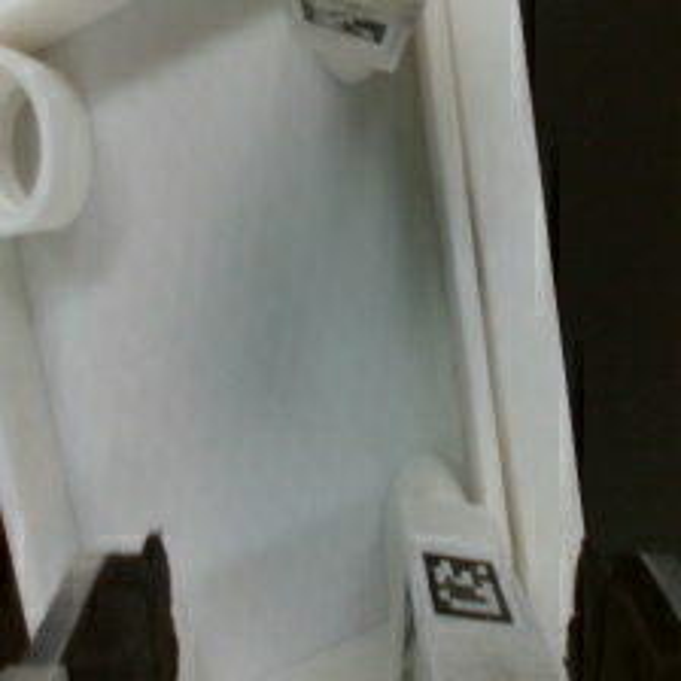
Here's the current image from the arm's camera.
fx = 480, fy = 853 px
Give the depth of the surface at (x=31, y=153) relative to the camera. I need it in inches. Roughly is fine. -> About 7 inches.
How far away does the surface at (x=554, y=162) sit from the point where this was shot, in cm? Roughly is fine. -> About 17 centimetres.
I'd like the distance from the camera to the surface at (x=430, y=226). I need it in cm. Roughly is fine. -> About 18 centimetres.
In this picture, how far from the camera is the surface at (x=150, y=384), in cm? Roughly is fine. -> About 18 centimetres.
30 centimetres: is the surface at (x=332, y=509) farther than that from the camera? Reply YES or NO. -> NO.
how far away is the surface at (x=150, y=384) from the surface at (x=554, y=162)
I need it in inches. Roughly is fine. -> About 6 inches.
